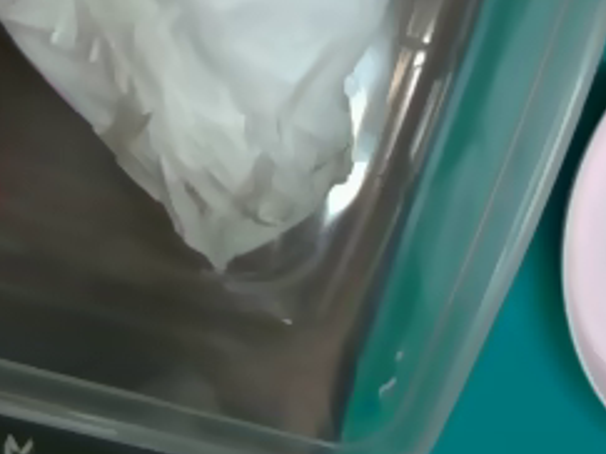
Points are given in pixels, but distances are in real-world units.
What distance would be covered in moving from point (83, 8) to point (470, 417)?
193 millimetres

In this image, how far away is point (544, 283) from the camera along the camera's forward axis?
0.30 m

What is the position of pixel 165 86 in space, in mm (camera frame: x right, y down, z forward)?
(-36, -39, 233)

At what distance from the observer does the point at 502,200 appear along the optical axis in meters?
0.19

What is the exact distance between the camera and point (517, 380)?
0.30m

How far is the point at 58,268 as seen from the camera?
0.28m

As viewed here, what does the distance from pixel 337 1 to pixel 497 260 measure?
101 millimetres

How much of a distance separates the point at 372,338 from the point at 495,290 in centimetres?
10.9

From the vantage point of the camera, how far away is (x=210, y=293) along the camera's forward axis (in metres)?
0.28

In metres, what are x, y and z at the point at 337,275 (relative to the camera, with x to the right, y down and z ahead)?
(0.013, 0.017, 0.286)

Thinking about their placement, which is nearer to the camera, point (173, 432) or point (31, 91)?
point (173, 432)

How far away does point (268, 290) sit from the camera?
28.4cm

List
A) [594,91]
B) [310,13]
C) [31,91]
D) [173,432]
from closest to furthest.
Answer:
[173,432]
[310,13]
[31,91]
[594,91]

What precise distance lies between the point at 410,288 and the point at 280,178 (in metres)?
0.07

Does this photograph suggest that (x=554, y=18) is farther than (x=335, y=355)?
No

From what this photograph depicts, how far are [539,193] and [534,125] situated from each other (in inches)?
0.63

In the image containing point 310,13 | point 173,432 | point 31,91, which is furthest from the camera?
point 31,91

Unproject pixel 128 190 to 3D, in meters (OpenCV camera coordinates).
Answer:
(-0.055, -0.011, 0.274)

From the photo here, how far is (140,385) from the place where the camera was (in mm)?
285

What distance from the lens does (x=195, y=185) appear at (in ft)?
0.79

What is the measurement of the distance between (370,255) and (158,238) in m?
0.07

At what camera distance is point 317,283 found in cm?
28.6
